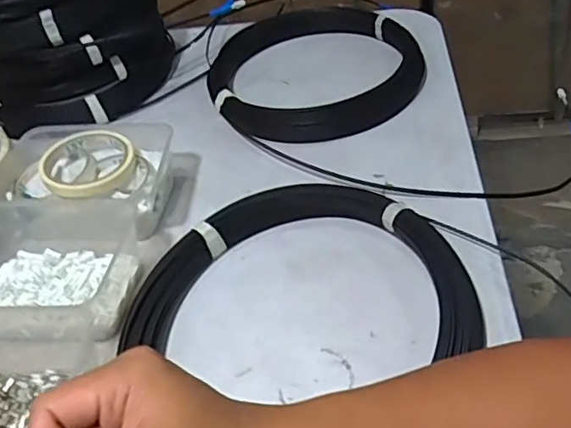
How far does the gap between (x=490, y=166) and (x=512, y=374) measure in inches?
54.05

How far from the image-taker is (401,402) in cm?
33.5

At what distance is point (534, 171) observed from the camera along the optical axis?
1591 millimetres

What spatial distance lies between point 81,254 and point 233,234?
0.485 feet

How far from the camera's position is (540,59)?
1.342 metres

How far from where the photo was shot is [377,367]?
17.90 inches

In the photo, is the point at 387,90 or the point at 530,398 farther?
the point at 387,90

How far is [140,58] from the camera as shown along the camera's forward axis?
2.786ft

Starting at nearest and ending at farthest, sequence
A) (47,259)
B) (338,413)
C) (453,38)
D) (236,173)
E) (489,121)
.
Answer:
(338,413) < (47,259) < (236,173) < (453,38) < (489,121)

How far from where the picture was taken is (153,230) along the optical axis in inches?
23.89

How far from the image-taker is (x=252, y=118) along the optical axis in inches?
26.33

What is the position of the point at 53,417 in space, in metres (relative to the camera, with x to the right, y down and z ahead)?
(-0.106, 0.092, 0.277)

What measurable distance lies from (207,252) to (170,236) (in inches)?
2.66

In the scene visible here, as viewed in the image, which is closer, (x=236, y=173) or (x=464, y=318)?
(x=464, y=318)

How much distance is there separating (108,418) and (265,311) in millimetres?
232

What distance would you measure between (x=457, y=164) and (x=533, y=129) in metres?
1.174

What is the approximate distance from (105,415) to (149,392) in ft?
0.072

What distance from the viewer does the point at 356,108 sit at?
649 mm

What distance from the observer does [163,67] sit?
0.864m

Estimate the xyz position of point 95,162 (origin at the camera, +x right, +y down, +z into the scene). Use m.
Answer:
(-0.203, -0.057, 0.619)

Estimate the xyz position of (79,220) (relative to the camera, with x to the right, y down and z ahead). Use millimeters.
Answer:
(-215, 5, 612)

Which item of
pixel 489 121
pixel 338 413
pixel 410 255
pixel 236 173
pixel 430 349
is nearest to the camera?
pixel 338 413
